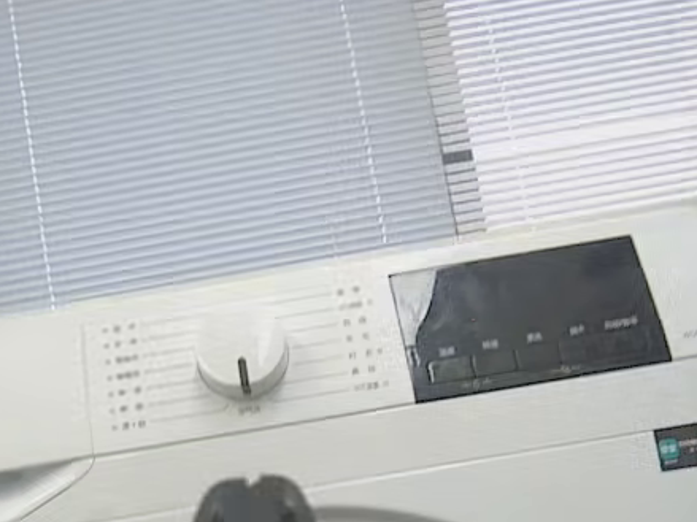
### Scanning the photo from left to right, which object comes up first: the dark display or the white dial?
The white dial

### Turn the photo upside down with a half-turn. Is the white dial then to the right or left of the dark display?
Right

